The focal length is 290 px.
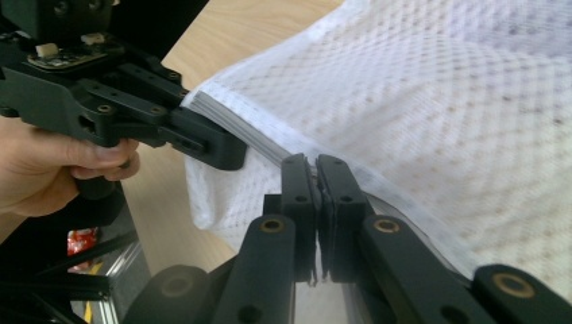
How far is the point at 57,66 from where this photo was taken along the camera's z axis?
0.379ft

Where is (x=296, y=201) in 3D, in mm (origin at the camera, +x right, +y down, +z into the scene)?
(3, 10, 74)

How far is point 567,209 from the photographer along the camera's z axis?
111 millimetres

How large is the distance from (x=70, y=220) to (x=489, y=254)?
1.493 metres

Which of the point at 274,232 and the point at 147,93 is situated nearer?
the point at 274,232

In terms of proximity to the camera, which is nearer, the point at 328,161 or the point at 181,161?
the point at 328,161

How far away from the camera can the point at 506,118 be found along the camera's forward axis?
0.436ft

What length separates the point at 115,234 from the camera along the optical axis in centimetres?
135.5

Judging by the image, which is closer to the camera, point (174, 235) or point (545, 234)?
point (545, 234)

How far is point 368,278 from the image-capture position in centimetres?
7.0

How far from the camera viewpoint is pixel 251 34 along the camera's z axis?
0.307 m

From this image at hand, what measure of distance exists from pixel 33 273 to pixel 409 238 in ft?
5.103

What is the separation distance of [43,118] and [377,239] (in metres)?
0.139

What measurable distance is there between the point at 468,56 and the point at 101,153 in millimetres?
189

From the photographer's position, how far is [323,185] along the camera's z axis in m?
0.085

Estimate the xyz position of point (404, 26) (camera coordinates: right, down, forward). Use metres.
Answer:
(0.071, -0.081, 0.175)

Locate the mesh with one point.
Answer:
(459, 101)

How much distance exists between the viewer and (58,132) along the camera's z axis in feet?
0.412
